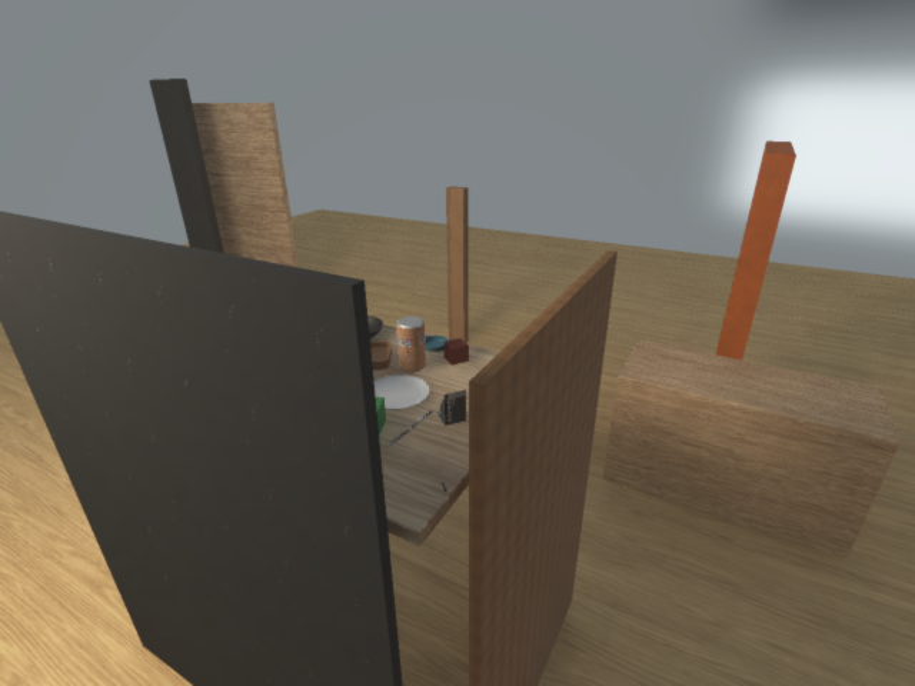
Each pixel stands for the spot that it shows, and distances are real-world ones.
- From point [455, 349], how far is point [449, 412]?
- 25.7 cm
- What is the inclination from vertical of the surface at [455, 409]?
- 0 deg
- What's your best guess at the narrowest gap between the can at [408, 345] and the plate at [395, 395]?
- 3.0 cm
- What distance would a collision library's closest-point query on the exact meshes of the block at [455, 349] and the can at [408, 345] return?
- 5.5 cm
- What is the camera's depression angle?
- 26 deg
